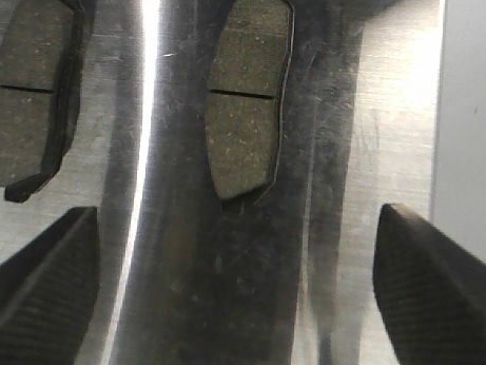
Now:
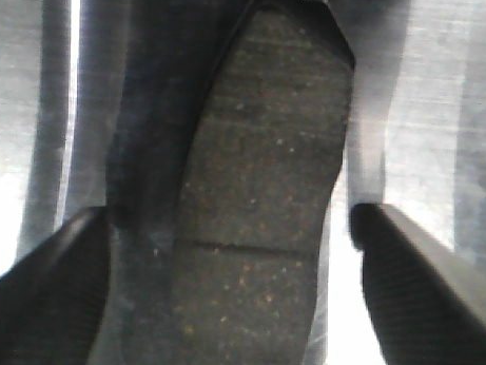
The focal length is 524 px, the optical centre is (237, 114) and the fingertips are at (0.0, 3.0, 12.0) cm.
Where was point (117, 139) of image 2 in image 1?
[184, 55]
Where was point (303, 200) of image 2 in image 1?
[268, 68]
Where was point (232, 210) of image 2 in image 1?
[235, 73]
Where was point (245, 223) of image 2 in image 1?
[240, 79]
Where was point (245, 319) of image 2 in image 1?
[240, 134]
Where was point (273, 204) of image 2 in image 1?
[254, 69]
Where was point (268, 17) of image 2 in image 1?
out of view
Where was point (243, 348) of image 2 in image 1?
[238, 151]
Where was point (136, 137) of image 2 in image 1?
[193, 53]
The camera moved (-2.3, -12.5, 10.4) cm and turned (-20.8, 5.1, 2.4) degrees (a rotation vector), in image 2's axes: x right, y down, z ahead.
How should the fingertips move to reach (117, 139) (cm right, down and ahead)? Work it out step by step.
In image 1: (184, 55)
Lens distortion: small
Without the rotation = (184, 55) rotated by (20.8, -5.1, -2.4) degrees = (120, -154)
Parallax in y = -154 − 139 = -293 px
Pixels from centre = -154 − 114 = -268 px
Depth = (focal length × move down − pixels from centre × move ahead) / parallax = (524 × (-12.5) − (-268) × 10.4) / (-293) = (-6550 − (-2787.2)) / (-293) = -3762.8 / (-293) = 12.8 cm
Right of the camera = (x − centre x) × depth / focal length = (117 − 237) × 12.8 / 524 = -2.9 cm
Down from the camera = (y − centre y) × depth / focal length = (139 − 114) × 12.8 / 524 = 0.6 cm
Offset = (right, down, depth) − fingertips = (-2.9, 0.6, 12.8) − (0.0, 3.0, 12.0) = (-2.9, -2.4, 0.8) cm
Would closing now pinch that exact spot? no
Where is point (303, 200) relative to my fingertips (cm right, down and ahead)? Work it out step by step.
In image 1: (268, 68)
Lens distortion: small
Without the rotation = (268, 68) rotated by (20.8, -5.1, -2.4) degrees = (215, -140)
Parallax in y = -140 − 200 = -340 px
Pixels from centre = -140 − 114 = -254 px
Depth = (focal length × move down − pixels from centre × move ahead) / parallax = (524 × (-12.5) − (-254) × 10.4) / (-340) = (-6550 − (-2641.6)) / (-340) = -3908.4 / (-340) = 11.5 cm
Right of the camera = (x − centre x) × depth / focal length = (303 − 237) × 11.5 / 524 = 1.4 cm
Down from the camera = (y − centre y) × depth / focal length = (200 − 114) × 11.5 / 524 = 1.9 cm
Offset = (right, down, depth) − fingertips = (1.4, 1.9, 11.5) − (0.0, 3.0, 12.0) = (1.4, -1.1, -0.5) cm
Would closing now pinch that exact spot? maybe
